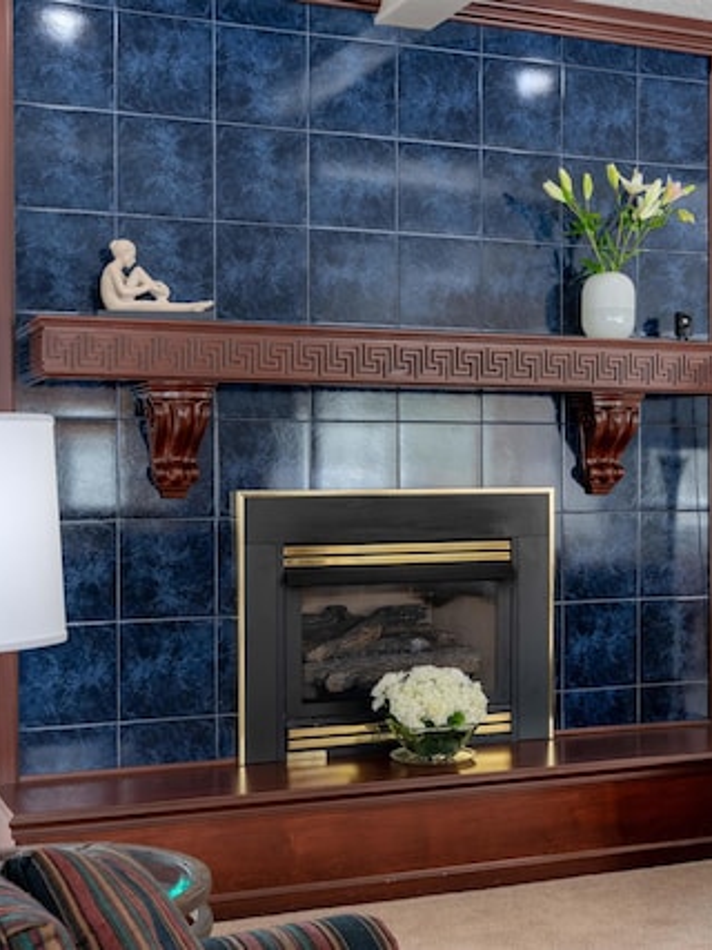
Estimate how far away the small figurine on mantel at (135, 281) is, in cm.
363.3
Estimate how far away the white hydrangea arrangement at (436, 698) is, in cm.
375.2
